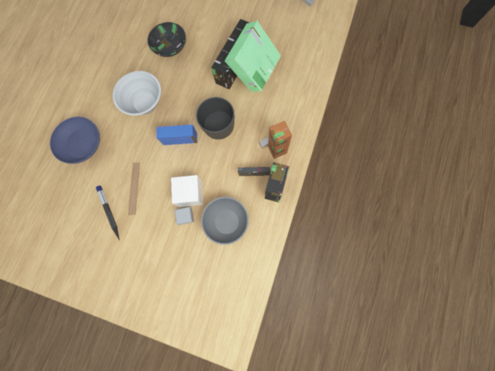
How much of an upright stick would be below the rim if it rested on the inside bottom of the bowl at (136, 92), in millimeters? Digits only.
44
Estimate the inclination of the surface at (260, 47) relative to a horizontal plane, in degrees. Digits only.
52
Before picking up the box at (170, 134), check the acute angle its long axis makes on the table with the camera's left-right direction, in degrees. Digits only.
3
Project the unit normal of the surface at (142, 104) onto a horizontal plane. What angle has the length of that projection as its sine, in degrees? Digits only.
0
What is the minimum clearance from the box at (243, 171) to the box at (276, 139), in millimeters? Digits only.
28
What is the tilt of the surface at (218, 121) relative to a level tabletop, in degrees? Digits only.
0
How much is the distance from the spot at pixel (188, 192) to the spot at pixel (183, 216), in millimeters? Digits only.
54
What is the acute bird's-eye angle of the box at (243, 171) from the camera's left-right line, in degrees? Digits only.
1
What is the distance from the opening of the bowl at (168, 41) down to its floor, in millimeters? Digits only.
25
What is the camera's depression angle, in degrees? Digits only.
77
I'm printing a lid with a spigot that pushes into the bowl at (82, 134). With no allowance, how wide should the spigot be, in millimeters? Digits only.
107
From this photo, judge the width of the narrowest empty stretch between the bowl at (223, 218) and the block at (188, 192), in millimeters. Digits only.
16
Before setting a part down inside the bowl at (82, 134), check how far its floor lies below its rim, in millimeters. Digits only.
24
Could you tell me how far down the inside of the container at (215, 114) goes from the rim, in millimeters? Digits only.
50
